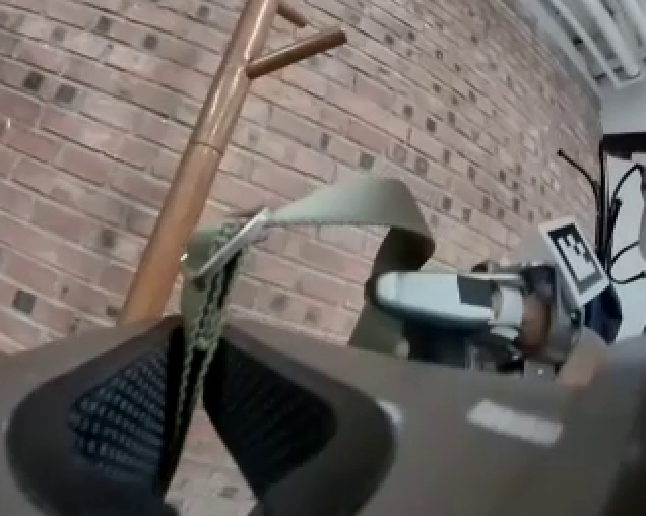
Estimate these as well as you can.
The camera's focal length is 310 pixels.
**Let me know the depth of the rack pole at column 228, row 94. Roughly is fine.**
About 9 inches.

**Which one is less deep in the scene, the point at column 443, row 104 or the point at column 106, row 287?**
The point at column 106, row 287.

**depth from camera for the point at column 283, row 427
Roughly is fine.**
About 3 inches.

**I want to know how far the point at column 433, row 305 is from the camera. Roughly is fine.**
About 8 inches.

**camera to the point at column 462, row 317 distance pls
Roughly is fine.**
About 8 inches.

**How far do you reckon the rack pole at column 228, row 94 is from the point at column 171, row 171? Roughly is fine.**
About 13 inches.

